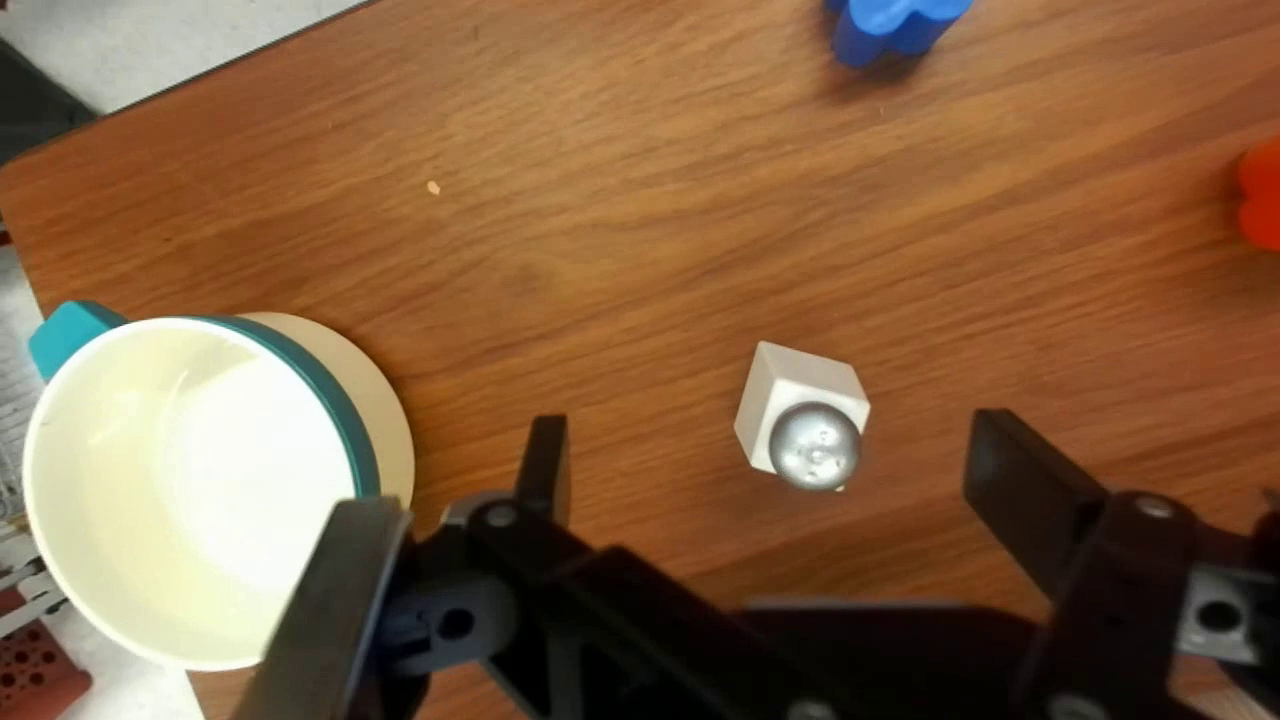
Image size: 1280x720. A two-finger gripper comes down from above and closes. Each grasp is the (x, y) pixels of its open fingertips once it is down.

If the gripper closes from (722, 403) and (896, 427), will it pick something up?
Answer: Yes

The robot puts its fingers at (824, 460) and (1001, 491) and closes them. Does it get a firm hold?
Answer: No

